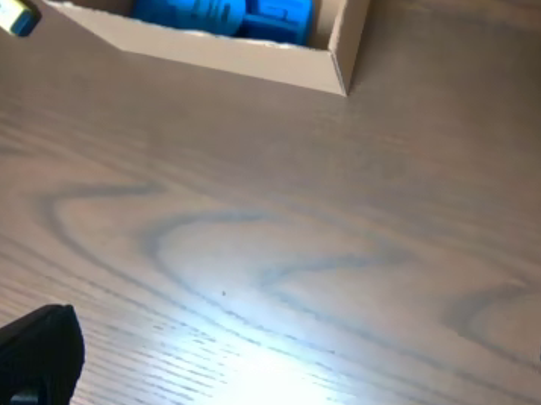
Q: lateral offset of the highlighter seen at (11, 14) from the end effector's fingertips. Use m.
left by 0.249 m
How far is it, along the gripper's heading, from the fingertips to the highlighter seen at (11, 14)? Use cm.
34.6 cm
